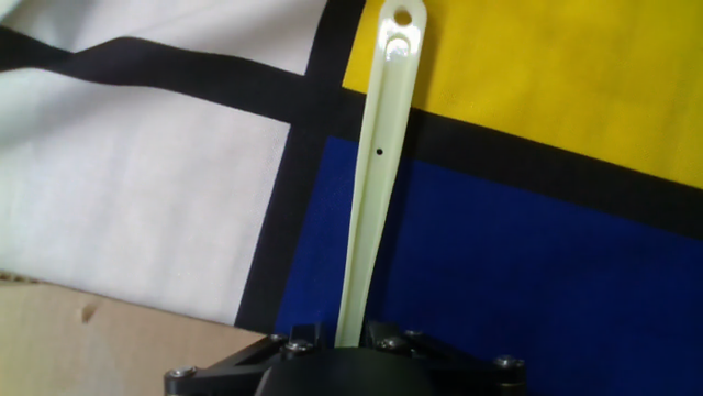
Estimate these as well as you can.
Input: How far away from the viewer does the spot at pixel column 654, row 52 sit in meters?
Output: 0.264 m.
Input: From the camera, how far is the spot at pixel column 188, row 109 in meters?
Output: 0.260 m.
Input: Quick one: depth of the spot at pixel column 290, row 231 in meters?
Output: 0.263 m.
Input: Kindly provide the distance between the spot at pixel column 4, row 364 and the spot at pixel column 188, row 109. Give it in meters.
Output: 0.162 m.
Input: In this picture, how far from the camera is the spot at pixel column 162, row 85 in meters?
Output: 0.258 m.
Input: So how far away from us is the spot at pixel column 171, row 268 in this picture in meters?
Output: 0.262 m.
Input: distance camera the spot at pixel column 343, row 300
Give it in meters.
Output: 0.259 m.
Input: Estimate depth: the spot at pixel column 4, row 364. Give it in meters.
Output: 0.256 m.
